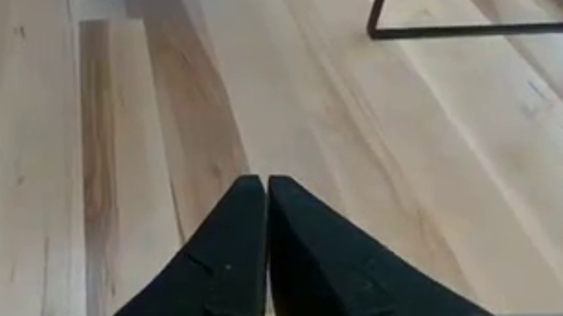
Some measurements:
Of the spot at (354, 21) and the spot at (271, 118), the one sitting further away is the spot at (354, 21).
Of the spot at (488, 74) and the spot at (98, 186), the one sitting further away is the spot at (488, 74).
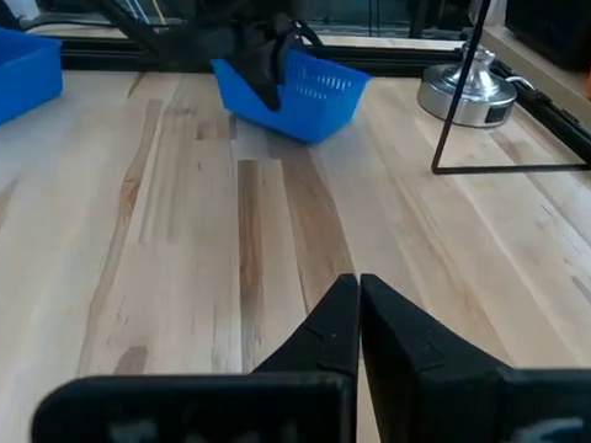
Of the spot at (288, 156) and the spot at (38, 321), the one sitting further away is the spot at (288, 156).
Of the spot at (22, 64) and the spot at (536, 220), the one sitting further away is the spot at (22, 64).
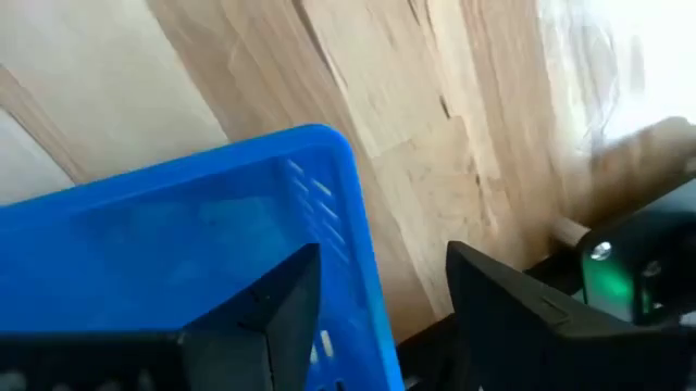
Of the spot at (117, 101) and the spot at (649, 175), the one sitting further away is the spot at (649, 175).
